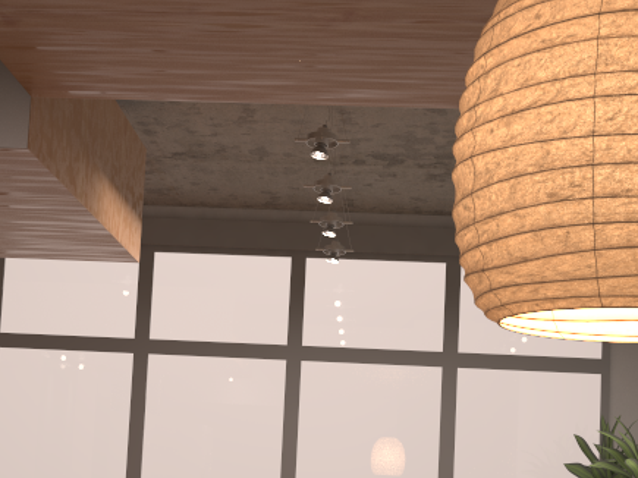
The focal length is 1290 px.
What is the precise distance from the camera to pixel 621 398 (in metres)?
8.39

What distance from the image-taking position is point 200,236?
8.64 m

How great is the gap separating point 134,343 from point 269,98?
15.2 ft

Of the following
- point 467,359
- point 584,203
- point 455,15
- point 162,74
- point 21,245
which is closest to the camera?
point 584,203

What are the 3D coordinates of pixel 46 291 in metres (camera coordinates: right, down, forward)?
(-1.84, 0.35, 8.64)

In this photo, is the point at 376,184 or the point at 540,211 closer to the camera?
the point at 540,211

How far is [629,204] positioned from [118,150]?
462cm

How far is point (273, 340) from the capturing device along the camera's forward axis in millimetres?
8530

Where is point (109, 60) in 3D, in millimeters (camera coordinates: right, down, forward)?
(-625, -527, 3882)

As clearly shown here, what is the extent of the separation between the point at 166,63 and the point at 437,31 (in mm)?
846

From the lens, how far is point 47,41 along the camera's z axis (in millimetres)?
3736

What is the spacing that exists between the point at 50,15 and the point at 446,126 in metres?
3.36

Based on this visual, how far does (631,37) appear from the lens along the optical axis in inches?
52.2

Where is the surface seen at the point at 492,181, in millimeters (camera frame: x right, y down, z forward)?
(182, -60, 1389)

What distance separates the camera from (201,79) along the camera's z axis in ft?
13.2

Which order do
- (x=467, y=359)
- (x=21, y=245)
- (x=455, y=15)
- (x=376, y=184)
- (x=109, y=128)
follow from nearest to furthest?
(x=455, y=15), (x=109, y=128), (x=21, y=245), (x=376, y=184), (x=467, y=359)

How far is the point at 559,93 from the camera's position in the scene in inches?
53.0

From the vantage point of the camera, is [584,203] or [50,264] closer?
[584,203]

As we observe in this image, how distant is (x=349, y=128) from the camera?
6694 mm

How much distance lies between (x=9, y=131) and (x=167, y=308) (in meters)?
4.41

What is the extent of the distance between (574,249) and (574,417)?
7.27 metres

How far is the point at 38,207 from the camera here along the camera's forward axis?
203 inches
